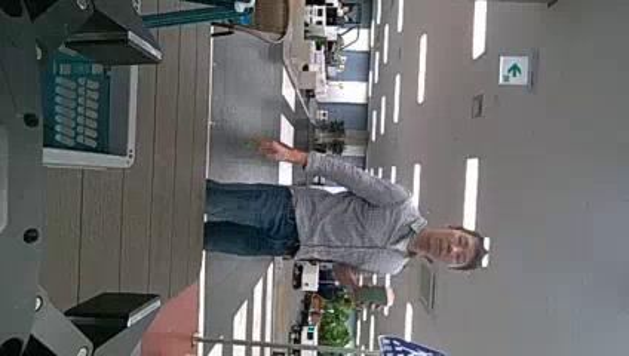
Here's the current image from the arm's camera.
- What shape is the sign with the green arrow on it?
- Roughly square
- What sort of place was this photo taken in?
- An indoor office space
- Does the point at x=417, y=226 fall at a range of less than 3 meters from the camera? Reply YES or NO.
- YES.
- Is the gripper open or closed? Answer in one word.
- Open
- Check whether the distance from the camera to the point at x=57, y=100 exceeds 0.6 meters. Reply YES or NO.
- NO.
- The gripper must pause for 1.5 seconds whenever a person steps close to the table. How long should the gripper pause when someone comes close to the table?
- It should pause for 1.5 seconds.
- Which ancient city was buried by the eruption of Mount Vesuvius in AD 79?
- The Roman city of Pompeii was buried by that eruption.
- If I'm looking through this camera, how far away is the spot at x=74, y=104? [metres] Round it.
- ~0.3 meters.
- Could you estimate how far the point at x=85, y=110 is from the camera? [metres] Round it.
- ~0.3 meters.
